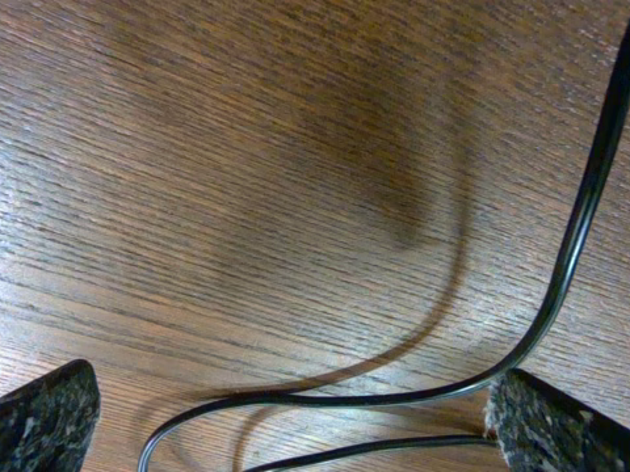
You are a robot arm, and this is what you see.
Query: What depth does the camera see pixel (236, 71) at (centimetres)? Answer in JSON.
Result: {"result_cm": 9.1}
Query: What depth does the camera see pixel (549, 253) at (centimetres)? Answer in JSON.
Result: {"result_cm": 11.4}
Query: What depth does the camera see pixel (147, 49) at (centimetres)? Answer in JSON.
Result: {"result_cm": 8.9}
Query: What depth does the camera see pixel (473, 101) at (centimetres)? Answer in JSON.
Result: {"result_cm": 9.5}
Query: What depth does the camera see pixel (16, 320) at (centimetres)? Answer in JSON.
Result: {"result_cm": 12.2}
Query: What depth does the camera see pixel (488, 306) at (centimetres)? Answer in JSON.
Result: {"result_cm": 12.3}
